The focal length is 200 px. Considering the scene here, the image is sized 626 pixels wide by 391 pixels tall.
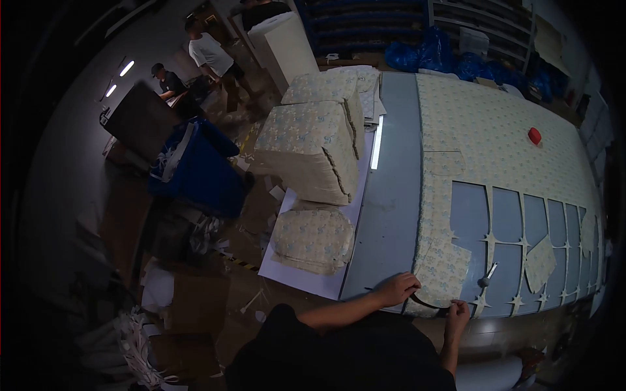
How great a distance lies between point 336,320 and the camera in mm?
446

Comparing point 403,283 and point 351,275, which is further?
point 351,275

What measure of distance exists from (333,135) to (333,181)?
16.2 centimetres

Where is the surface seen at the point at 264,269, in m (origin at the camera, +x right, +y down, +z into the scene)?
(-0.180, 0.285, 0.691)

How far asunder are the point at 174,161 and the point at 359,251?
5.231 ft

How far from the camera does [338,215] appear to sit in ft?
2.156

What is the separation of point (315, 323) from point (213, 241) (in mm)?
1894

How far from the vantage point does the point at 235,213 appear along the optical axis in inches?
75.47

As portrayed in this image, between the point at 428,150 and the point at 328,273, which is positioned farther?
the point at 428,150

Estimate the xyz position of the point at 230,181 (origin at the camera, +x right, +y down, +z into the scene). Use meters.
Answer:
(-0.838, -0.114, 1.905)

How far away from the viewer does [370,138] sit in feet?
2.676

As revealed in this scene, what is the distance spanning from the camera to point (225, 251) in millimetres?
1829

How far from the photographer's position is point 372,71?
91.2 cm

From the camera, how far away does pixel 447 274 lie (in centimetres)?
48.5

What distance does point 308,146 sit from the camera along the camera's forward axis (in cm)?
44.7

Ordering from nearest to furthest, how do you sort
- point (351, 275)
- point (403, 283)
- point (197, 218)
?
point (403, 283) < point (351, 275) < point (197, 218)

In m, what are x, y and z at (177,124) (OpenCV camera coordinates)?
(-1.329, -0.675, 1.557)

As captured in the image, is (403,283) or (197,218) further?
(197,218)

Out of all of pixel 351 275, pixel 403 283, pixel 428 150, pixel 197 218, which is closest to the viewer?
pixel 403 283

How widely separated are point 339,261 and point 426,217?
330 millimetres

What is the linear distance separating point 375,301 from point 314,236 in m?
0.282

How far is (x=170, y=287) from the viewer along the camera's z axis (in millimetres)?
1032

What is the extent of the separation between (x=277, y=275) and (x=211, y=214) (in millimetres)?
1703
